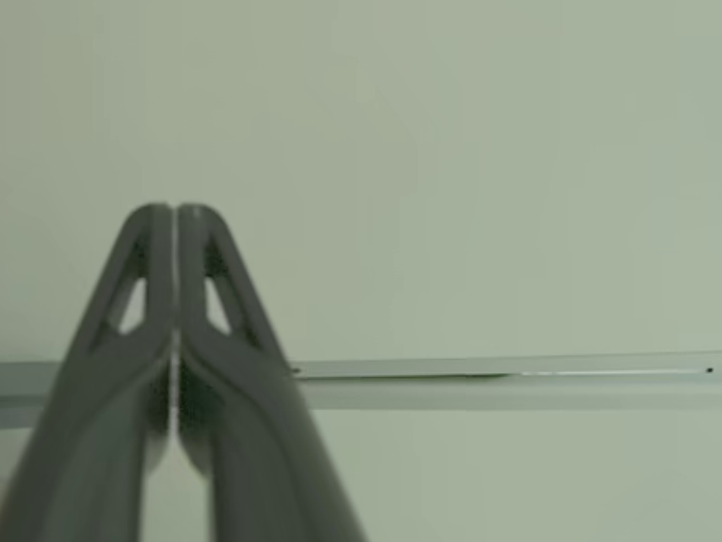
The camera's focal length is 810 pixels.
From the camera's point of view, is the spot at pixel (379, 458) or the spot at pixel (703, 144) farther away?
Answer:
The spot at pixel (379, 458)
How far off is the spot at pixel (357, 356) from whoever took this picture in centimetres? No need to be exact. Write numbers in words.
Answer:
Ninety-one centimetres
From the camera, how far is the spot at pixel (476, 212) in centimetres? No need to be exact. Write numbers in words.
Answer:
Seventy-nine centimetres
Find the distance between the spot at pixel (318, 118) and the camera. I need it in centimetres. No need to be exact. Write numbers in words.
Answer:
Seventy-one centimetres
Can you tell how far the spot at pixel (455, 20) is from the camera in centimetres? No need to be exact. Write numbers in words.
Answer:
Sixty-five centimetres
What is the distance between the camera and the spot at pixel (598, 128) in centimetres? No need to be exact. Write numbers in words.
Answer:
Seventy-four centimetres
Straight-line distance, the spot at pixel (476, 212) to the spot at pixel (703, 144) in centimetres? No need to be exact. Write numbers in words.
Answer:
Nineteen centimetres
